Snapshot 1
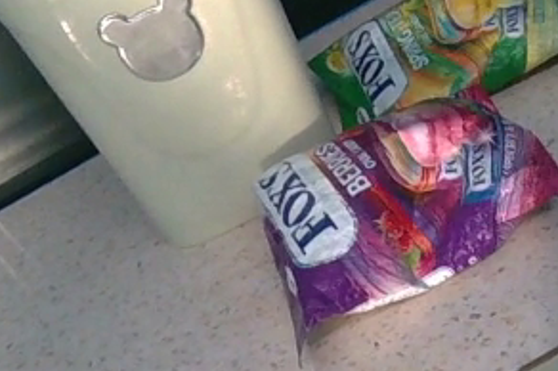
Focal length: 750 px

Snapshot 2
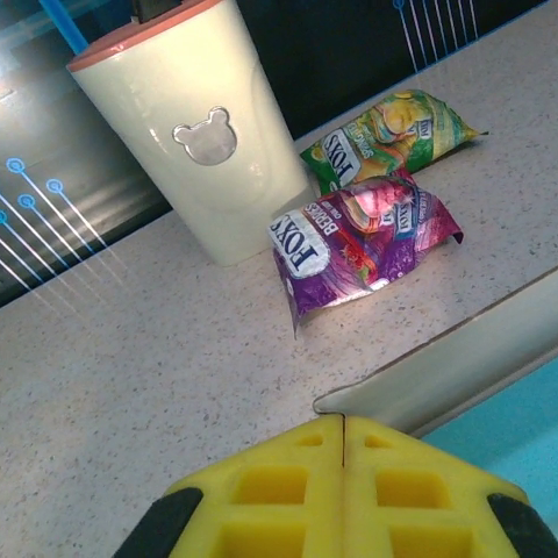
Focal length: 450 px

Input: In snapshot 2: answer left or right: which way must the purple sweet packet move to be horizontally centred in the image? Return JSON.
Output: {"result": "left"}
